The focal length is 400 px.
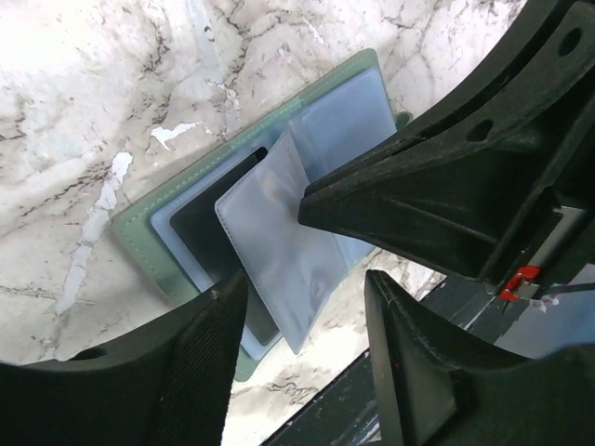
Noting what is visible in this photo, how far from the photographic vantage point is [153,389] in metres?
0.066

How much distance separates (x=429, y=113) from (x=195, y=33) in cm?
9.7

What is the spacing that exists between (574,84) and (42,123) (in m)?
0.162

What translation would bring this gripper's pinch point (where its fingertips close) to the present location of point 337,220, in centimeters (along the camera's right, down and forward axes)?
(1.4, -2.1, 1.8)

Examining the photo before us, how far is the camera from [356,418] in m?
0.281

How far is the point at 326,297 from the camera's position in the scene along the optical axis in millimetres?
216

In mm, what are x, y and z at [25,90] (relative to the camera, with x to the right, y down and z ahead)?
(-86, -42, 133)

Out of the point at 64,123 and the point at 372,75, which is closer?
the point at 64,123

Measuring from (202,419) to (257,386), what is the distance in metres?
0.134

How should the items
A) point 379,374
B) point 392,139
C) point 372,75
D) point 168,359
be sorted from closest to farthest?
point 168,359, point 379,374, point 392,139, point 372,75

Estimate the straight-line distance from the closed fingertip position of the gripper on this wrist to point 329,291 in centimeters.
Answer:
7.2

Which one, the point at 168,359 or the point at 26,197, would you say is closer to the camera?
the point at 168,359

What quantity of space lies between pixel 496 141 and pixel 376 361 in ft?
0.251

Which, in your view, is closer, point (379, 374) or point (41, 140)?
point (379, 374)

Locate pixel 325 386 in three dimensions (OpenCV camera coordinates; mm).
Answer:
(18, 105, 255)

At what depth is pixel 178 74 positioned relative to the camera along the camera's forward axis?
0.161m

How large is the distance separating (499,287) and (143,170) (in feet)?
0.474

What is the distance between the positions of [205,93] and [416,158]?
0.294 feet

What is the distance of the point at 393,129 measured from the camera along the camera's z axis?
8.97 inches

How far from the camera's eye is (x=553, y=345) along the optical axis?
0.532 meters

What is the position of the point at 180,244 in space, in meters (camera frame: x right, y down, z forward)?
(-0.047, 0.009, 0.168)

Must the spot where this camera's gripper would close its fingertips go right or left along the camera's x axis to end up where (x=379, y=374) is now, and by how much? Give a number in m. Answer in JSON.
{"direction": "right", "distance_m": 0.020}

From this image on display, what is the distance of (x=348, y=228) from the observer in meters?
0.169

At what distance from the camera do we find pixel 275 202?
0.580ft

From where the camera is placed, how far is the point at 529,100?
0.112m

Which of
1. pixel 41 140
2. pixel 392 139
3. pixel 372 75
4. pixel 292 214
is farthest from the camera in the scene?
pixel 372 75

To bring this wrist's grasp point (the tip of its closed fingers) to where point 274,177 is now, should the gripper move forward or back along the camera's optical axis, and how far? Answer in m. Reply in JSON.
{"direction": "forward", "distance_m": 0.026}
